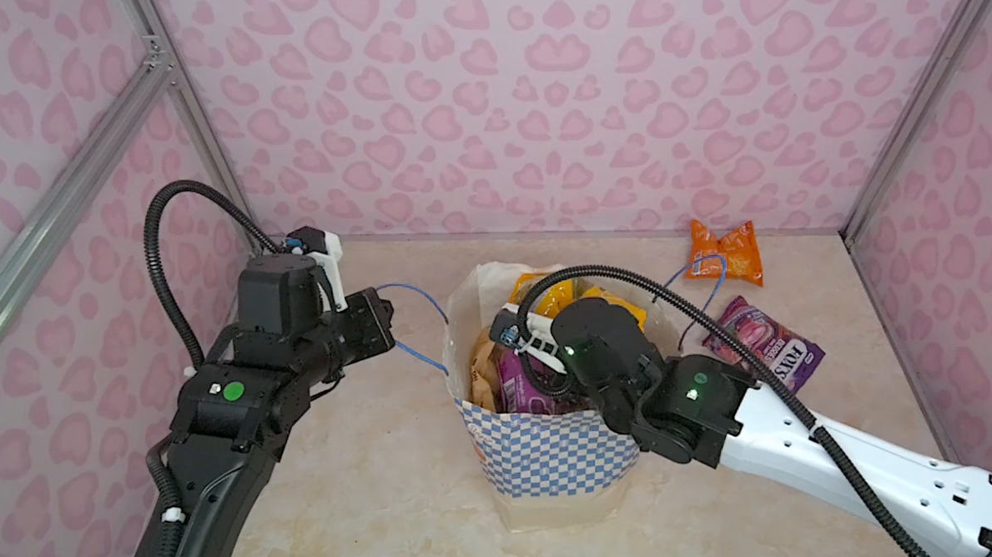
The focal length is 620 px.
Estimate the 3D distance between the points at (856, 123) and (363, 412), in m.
0.967
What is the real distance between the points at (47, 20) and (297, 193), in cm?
47.6
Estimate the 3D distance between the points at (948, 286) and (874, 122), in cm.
30.4
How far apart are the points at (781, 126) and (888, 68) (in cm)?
17.5
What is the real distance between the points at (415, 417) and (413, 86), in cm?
53.4
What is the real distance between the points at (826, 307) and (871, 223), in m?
0.224
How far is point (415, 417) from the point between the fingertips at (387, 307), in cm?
30.8
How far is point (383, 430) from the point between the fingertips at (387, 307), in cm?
31.2
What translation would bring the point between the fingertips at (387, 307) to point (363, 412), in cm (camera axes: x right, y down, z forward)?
-9.3, 17.3, 25.5
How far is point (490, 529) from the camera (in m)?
0.872
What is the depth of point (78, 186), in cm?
73.9
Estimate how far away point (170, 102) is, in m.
0.982
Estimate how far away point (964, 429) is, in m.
0.988
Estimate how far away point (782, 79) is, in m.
1.022
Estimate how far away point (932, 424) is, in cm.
102.7
